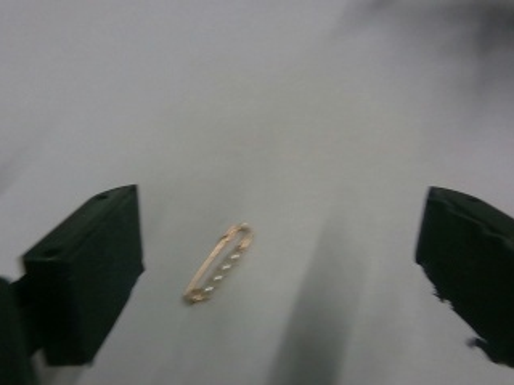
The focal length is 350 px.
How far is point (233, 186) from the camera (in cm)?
16.9
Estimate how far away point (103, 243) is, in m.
0.077
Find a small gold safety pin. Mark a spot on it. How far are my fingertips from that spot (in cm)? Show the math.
Where the fingertips would meet: at (277, 215), depth ≈ 11.4 cm
Small gold safety pin: at (198, 292), depth ≈ 13.8 cm
Ahead = object depth - fingertip depth = 13.8 - 11.4 = 2.4 cm
Right of the fingertips ≈ -2.9 cm
Down from the fingertips ≈ 3.2 cm
Distance = sqrt(ahead^2 + right^2 + down^2) = sqrt(2.4^2 + (-2.9)^2 + 3.2^2) = 4.9 cm
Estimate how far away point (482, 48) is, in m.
0.260
